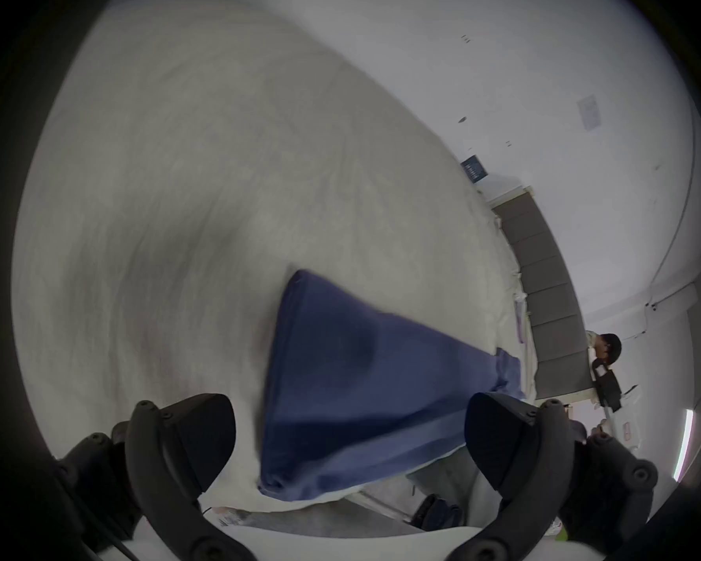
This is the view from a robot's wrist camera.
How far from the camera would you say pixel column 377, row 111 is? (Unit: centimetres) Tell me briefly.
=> 42 cm from the camera.
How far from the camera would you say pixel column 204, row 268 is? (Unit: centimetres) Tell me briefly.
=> 11 cm from the camera.
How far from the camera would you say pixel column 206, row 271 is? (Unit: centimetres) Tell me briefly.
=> 11 cm from the camera.
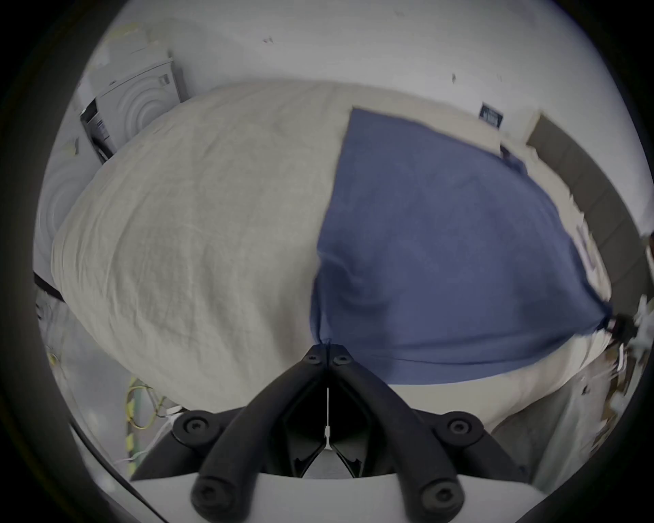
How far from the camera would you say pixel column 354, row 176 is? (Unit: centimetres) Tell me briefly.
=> 24 cm from the camera.
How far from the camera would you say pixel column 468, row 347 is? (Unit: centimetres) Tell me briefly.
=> 14 cm from the camera.
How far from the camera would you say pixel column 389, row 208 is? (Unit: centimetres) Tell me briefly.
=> 21 cm from the camera.
